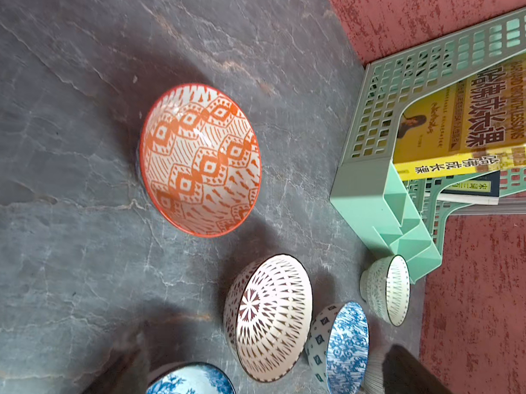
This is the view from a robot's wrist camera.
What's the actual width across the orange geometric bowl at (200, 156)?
Looks like 0.107 meters.
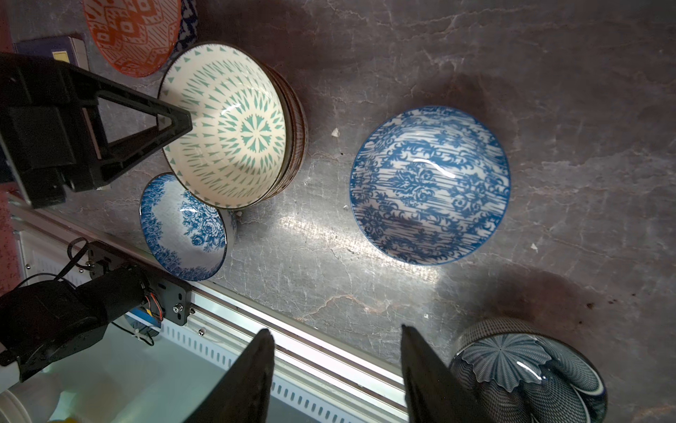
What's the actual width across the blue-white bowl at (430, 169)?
Looks like 0.118 meters.
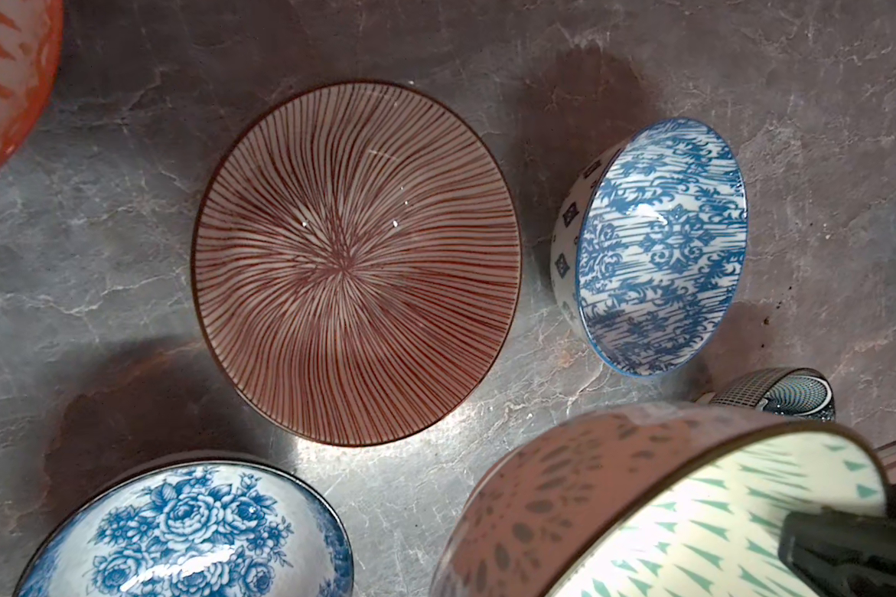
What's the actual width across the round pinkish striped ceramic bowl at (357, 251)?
Looks like 0.113 meters.
